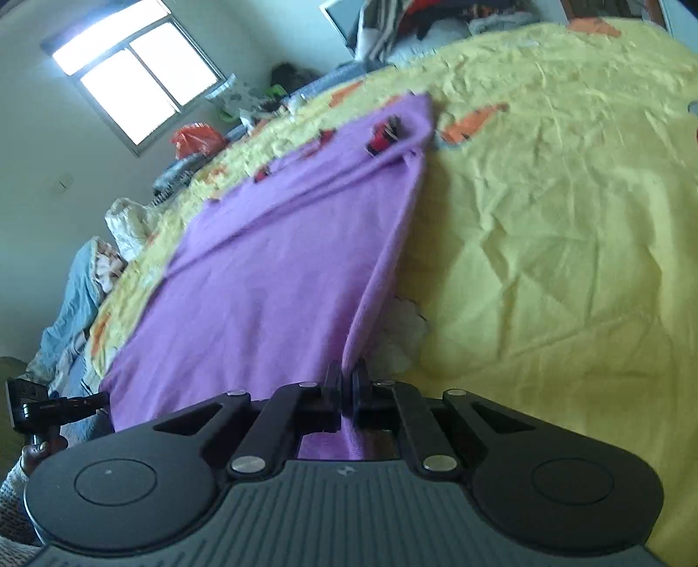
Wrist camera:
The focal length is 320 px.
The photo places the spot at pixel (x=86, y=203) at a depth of 68 in.
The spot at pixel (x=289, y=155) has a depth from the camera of 20 in.
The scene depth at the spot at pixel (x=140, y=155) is 78 in.
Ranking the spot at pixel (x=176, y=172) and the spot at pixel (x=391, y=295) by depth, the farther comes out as the spot at pixel (x=176, y=172).
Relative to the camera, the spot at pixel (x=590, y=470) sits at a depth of 2 in.
